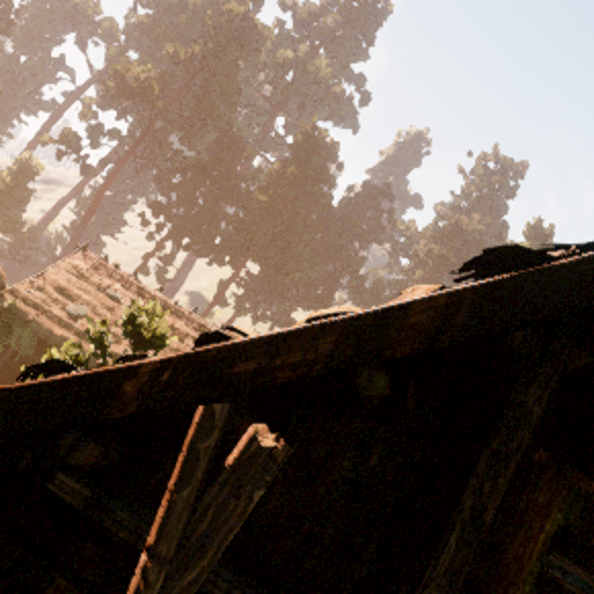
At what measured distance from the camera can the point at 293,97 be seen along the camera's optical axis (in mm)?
77526

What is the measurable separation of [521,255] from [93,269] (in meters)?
34.2

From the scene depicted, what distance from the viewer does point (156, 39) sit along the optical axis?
2839 inches

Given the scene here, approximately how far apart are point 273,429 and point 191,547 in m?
3.01

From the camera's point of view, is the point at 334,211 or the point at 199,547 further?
the point at 334,211

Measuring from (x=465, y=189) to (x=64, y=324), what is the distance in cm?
5707

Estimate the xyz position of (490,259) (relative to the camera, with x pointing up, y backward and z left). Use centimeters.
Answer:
(31, -489, -147)

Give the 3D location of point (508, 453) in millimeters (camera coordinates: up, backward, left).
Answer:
(-1014, -4448, -1421)

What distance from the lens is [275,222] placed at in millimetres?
60986

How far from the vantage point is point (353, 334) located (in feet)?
13.8

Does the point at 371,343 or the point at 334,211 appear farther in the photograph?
the point at 334,211

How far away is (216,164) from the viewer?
61.4 metres

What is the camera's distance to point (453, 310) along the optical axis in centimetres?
423

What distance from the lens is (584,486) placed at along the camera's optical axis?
4.48 m

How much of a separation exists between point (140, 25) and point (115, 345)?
51.4 metres

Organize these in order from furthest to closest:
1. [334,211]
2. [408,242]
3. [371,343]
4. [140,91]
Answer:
[408,242] > [334,211] > [140,91] > [371,343]

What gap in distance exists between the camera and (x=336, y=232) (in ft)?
219

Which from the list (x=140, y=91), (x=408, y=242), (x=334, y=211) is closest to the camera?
(x=140, y=91)

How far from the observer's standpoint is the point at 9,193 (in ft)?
194

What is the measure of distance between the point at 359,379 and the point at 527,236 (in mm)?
71082

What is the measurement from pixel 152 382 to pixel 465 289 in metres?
2.07

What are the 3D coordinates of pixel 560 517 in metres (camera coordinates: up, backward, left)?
(-1.44, -4.49, -1.76)

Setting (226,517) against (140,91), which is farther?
(140,91)
